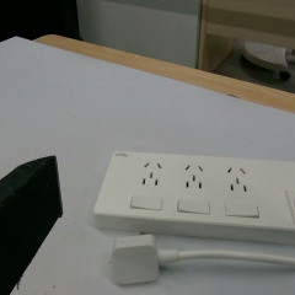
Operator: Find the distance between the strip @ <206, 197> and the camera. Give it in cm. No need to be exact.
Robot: Approx. 25 cm
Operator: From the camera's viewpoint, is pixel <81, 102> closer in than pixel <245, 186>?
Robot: Nope
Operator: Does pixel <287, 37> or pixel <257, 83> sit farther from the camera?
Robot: Pixel <257, 83>
